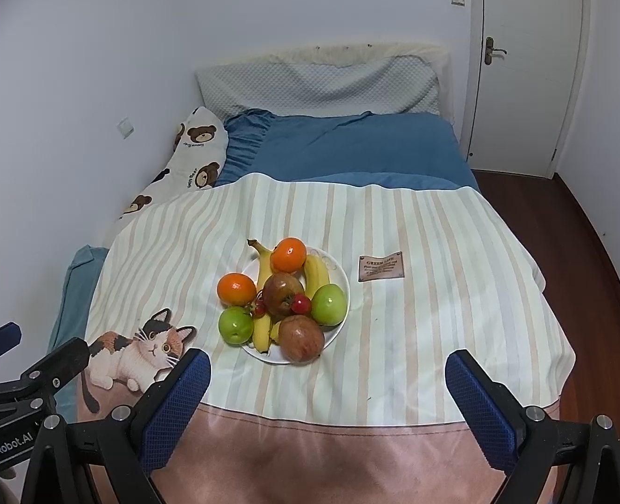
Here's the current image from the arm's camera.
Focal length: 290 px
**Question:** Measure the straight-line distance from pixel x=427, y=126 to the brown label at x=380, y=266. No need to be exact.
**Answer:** Around 1388 millimeters

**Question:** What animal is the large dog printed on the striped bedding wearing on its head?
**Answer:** It's a cat, wearing nothing on its head.

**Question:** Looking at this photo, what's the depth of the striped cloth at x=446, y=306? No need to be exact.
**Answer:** Around 399 millimeters

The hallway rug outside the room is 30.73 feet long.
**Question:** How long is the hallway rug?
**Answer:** 30.73 feet

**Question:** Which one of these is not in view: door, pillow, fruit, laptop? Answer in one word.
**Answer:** Laptop

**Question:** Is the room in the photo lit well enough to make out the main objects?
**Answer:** Yes, they're clearly visible.

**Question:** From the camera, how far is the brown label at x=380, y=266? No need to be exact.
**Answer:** Around 484 millimeters

